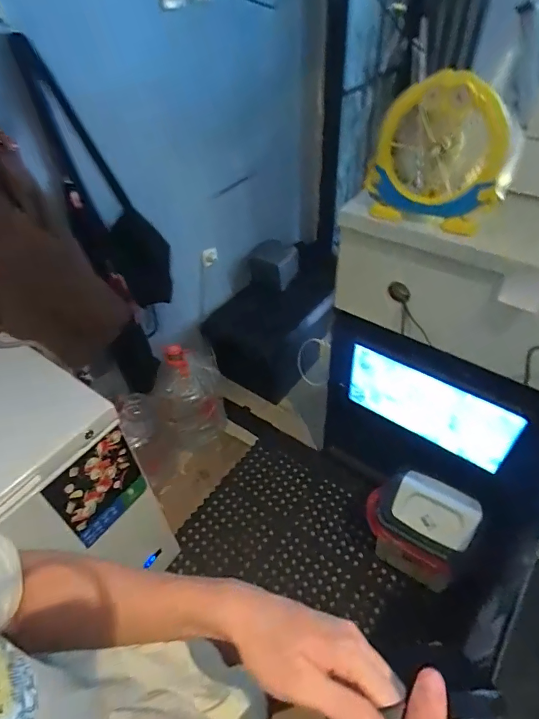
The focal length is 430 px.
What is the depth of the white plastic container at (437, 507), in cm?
121.8
